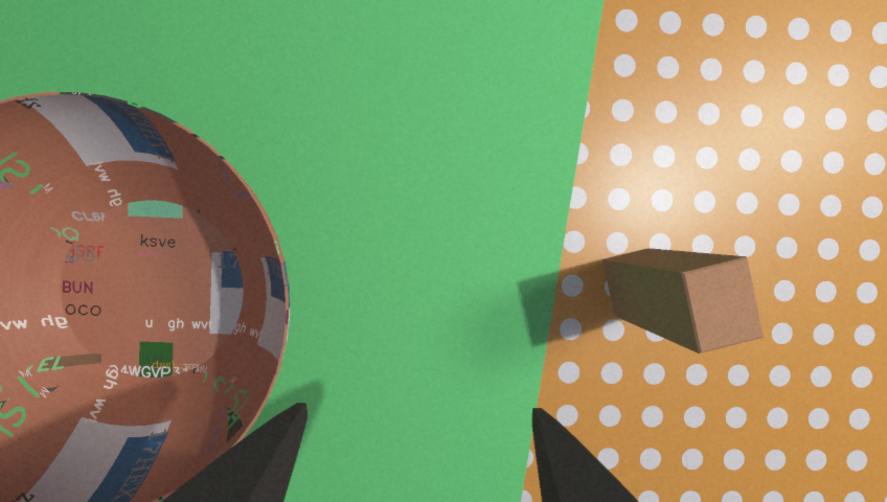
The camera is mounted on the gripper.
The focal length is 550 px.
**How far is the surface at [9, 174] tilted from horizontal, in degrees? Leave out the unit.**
59

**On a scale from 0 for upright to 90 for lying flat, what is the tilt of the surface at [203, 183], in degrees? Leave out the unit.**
36

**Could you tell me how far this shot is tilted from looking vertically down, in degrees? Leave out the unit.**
4

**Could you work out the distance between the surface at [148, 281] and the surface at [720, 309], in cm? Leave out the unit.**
26

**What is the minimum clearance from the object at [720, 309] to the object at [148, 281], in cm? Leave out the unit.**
15

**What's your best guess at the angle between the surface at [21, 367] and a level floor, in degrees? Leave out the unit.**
54

